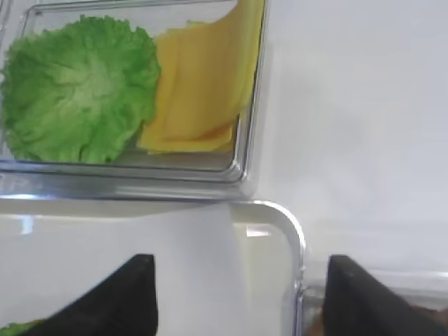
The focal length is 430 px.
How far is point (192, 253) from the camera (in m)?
0.295
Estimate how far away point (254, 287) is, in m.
0.283
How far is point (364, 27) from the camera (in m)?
0.313
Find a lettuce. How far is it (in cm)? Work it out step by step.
Pixel: (79, 84)
Edges: (1, 86), (155, 92)
Size in the image = √((155 - 1)² + (92 - 86)²) = 154 px
Real size ≈ 11.2 cm
Depth = focal length · real size / size in the image = 430 · 11.2 / 154 = 31.3 cm
